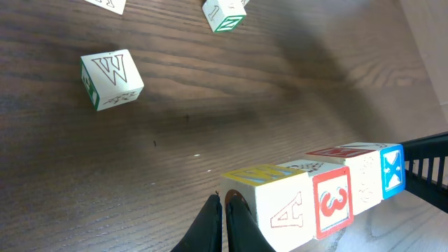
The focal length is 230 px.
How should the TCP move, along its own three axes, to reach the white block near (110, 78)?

Left: 7.4 centimeters, up: 3.6 centimeters and forward: 7.6 centimeters.

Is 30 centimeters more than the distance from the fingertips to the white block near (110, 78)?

Yep.

